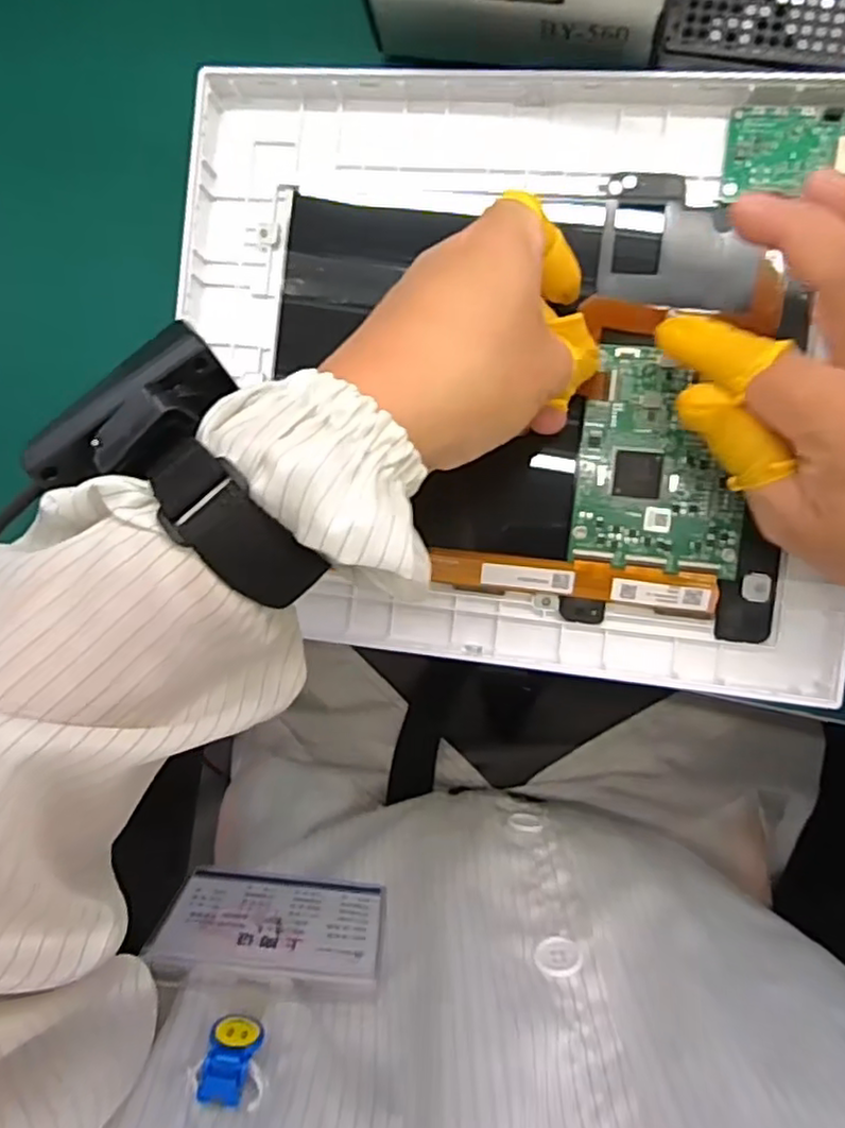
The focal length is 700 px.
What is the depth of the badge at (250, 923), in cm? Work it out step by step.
Opposite edges: (144, 948), (380, 962)
True span: about 10.6 cm
Span in pixels = sqrt((380 - 144)^2 + (962 - 948)^2) = 236 px
Depth = focal length * true span / span in pixels = 700 * 10.6 / 236 = 31.4 cm
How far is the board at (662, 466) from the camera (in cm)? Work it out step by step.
Opposite edges: (651, 344), (651, 564)
True span: about 9.3 cm
Span in pixels = 564 - 344 = 220 px
Depth = focal length * true span / span in pixels = 700 * 9.3 / 220 = 29.6 cm
